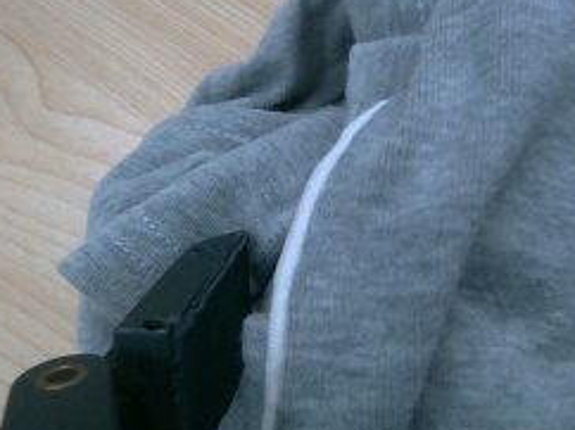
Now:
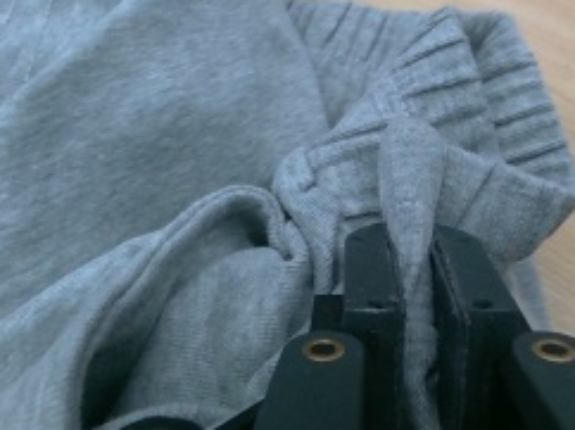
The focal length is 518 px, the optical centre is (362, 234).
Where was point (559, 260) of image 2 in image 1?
hidden
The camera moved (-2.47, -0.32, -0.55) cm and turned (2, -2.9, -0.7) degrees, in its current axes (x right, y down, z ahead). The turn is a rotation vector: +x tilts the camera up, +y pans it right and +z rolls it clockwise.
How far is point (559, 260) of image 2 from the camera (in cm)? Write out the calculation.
Same point in image 1: hidden, so can't triangulate
Estimated depth ≈ 15.8 cm
